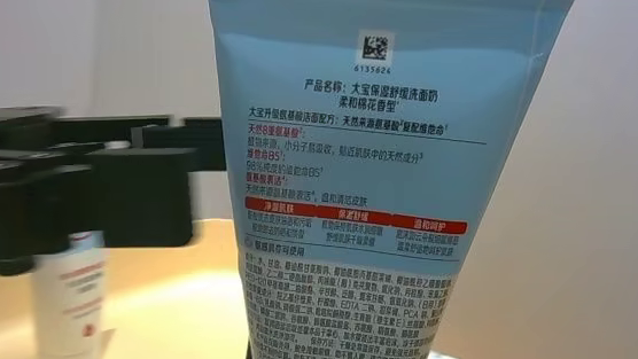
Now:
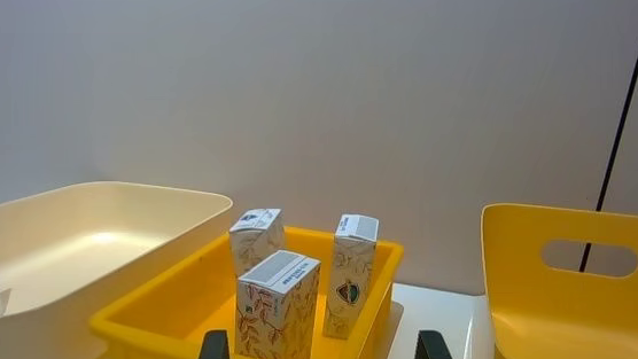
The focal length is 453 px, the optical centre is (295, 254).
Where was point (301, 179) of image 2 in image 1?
[480, 301]
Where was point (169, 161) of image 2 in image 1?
hidden
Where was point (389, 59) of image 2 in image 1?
out of view
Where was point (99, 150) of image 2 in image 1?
hidden
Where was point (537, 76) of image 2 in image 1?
out of view
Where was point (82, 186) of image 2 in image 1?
[219, 223]
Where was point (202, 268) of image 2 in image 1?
out of view
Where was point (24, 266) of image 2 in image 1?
[136, 300]
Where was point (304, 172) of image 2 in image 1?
[487, 295]
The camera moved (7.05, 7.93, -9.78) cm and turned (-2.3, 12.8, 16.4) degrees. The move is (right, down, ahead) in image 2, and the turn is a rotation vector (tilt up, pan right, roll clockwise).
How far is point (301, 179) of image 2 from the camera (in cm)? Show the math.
In image 1: (480, 301)
Lens distortion: small
With the camera's turn undone = (480, 301) rotated by (2.3, -12.8, -16.4) degrees = (374, 244)
Disparity in x = 374 - 301 = 73 px
Pixels from centre = 374 - 295 = 79 px
Depth = (focal length * move right - pixels from centre * move ahead) / disparity = (453 * 7.05 - 79 * (-9.78)) / 73 = (3193.65 - (-772.62)) / 73 = 3966.27 / 73 = 54.3 cm
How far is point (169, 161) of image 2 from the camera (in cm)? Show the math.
In image 1: hidden, so can't triangulate
Depth by eye ~ 59.5 cm
